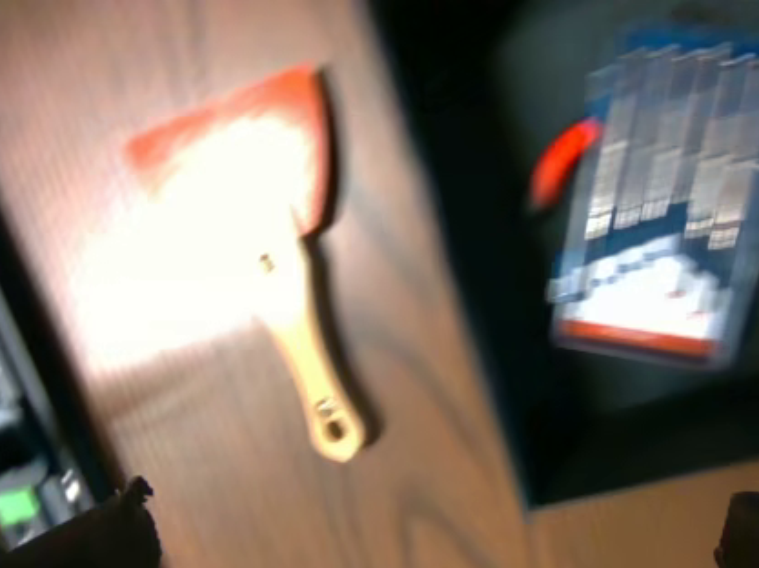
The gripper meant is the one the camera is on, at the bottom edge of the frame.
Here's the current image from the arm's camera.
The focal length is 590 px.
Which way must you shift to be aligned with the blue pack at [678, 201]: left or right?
right
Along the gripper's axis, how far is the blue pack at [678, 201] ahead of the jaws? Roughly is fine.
17 centimeters
